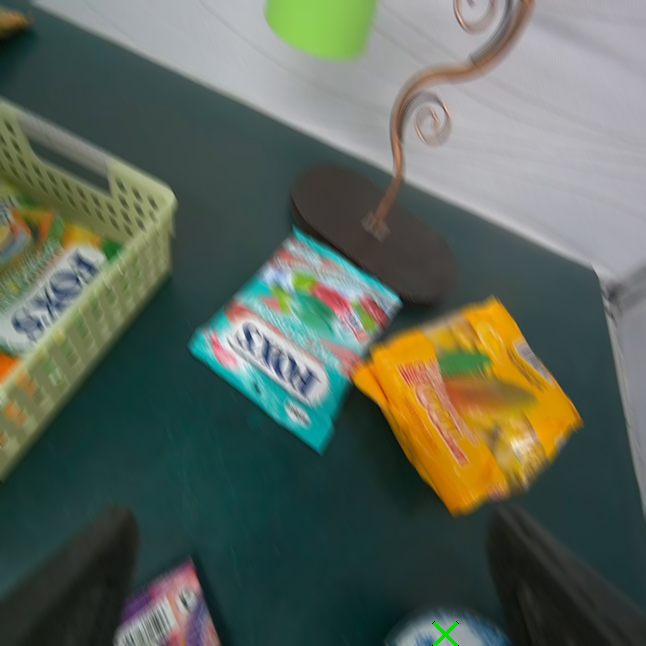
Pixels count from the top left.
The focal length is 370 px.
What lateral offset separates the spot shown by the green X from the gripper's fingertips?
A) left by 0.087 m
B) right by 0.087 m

B

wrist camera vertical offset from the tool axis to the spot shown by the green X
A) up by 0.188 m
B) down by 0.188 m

B

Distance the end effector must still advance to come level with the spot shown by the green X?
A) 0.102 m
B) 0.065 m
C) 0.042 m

B

